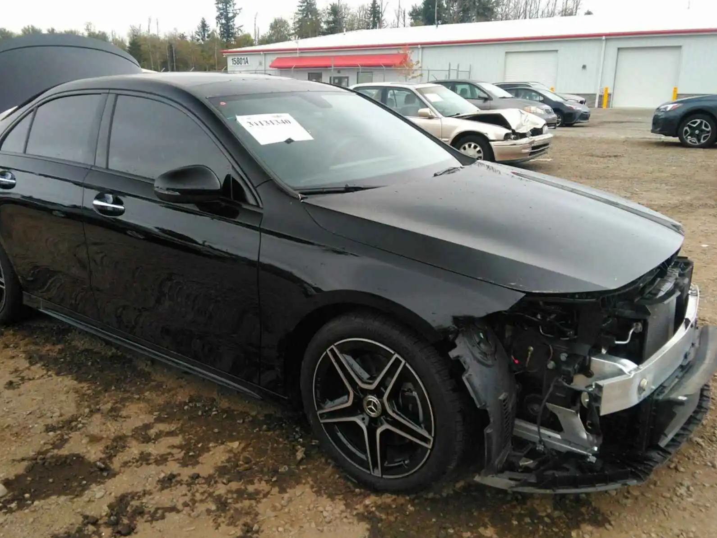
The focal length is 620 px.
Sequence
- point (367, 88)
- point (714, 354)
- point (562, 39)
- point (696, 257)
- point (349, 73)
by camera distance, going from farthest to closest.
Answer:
point (349, 73)
point (562, 39)
point (367, 88)
point (696, 257)
point (714, 354)

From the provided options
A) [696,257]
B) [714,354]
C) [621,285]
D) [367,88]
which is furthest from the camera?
[367,88]

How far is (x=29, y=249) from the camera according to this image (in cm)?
361

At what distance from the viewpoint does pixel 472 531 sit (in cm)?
233

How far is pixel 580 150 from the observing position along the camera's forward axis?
13.6 meters

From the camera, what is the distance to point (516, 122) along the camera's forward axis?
1022 centimetres

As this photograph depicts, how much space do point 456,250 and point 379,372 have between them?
1.83ft

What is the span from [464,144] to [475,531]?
8.37 metres

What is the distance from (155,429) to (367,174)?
1.61 metres

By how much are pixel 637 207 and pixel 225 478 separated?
2.35 m

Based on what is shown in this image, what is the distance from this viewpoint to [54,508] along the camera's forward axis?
243cm

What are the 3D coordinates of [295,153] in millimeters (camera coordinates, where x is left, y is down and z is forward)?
(296, -541, 2889)

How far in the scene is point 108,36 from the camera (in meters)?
68.7

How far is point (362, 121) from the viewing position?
3461 millimetres

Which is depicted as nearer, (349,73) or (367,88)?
(367,88)

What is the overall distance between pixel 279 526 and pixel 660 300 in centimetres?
168

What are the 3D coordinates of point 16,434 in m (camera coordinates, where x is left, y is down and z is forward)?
(1.65, 0.80, 2.94)

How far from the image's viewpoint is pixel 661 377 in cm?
238

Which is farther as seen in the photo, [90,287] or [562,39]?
[562,39]

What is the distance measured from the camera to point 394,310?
225 cm

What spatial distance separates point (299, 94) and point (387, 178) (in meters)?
0.80

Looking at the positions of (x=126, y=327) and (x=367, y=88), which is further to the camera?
(x=367, y=88)

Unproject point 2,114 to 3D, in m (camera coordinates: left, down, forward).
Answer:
(3.21, -1.40, 5.50)
